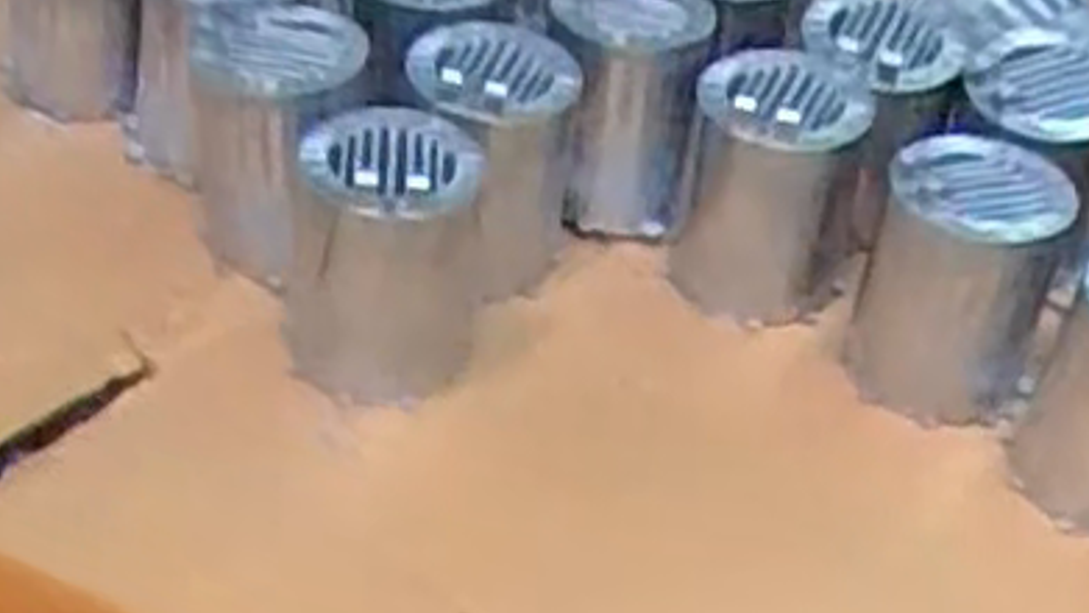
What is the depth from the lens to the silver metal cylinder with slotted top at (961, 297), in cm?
91.8
